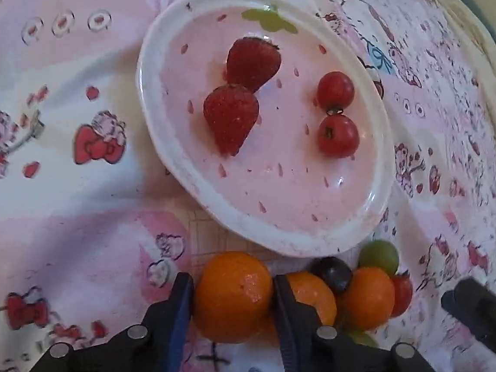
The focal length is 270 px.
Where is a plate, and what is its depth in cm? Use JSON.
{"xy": [290, 199], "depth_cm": 16.6}
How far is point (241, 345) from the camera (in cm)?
13.5
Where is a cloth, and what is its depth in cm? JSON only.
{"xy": [37, 223], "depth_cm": 9.2}
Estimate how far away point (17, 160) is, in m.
0.10
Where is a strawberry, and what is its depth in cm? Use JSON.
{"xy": [230, 109], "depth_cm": 13.4}
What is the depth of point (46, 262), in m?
0.09
